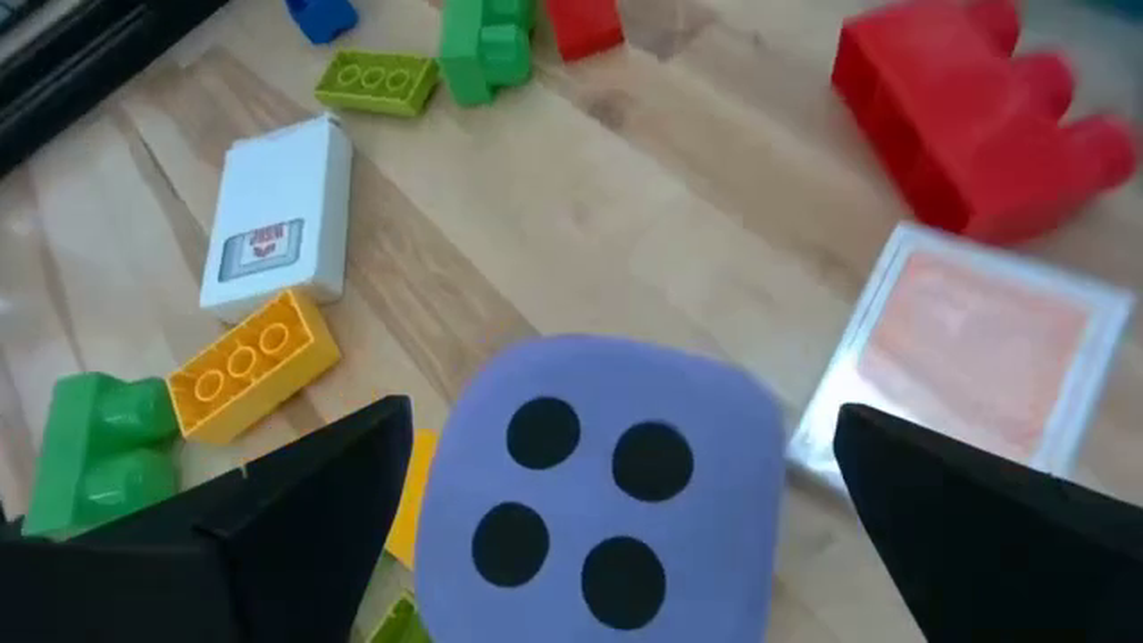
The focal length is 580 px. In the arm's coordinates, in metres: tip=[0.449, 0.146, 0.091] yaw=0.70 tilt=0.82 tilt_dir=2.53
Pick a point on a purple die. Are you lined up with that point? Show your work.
Purple die: pixel (597, 534)
Spot straight below the gripper: (646, 447)
Error right in the image: about -0.011 m
Error up in the image: about -0.018 m
Image right, in the arm's axes = (cos(yaw), sin(yaw)) = (cos(0.70), sin(0.70)) = (0.765, 0.644)
Image up, in the arm's axes = (-sin(yaw), cos(yaw)) = (-0.644, 0.765)
Move = error right * image right + error up * image up = -0.011 * (0.765, 0.644) + (-0.018) * (-0.644, 0.765) = (0.003, -0.021) m
New position = tip + move = (0.449, 0.146) + (0.003, -0.021) = (0.452, 0.125) m
Distance to move = sqrt(0.003^2 + (-0.021)^2) = 0.021 m
Lined up (within 0.02 m)? 0.021 >= 0.02, so no
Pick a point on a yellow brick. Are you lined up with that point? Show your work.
Yellow brick: pixel (275, 350)
Spot straight below the gripper: (646, 447)
Error right in the image: about -0.156 m
Error up in the image: about 0.058 m
Image right, in the arm's axes = (cos(yaw), sin(yaw)) = (cos(0.70), sin(0.70)) = (0.765, 0.644)
Image up, in the arm's axes = (-sin(yaw), cos(yaw)) = (-0.644, 0.765)
Move = error right * image right + error up * image up = -0.156 * (0.765, 0.644) + 0.058 * (-0.644, 0.765) = (-0.157, -0.056) m
New position = tip + move = (0.449, 0.146) + (-0.157, -0.056) = (0.292, 0.090) m
Distance to move = sqrt((-0.157)^2 + (-0.056)^2) = 0.167 m
Lined up (within 0.02 m)? 0.167 >= 0.02, so no
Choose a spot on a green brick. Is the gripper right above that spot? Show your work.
Green brick: pixel (104, 472)
Spot straight below the gripper: (646, 447)
Error right in the image: about -0.220 m
Error up in the image: about 0.012 m, ignoring height (the point only appears below the landing spot because of the viewpoint)
Image right, in the arm's axes = (cos(yaw), sin(yaw)) = (cos(0.70), sin(0.70)) = (0.765, 0.644)
Image up, in the arm's axes = (-sin(yaw), cos(yaw)) = (-0.644, 0.765)
Move = error right * image right + error up * image up = -0.220 * (0.765, 0.644) + 0.012 * (-0.644, 0.765) = (-0.176, -0.133) m
New position = tip + move = (0.449, 0.146) + (-0.176, -0.133) = (0.273, 0.013) m
Distance to move = sqrt((-0.176)^2 + (-0.133)^2) = 0.221 m
Lined up (within 0.02 m)? 0.221 >= 0.02, so no
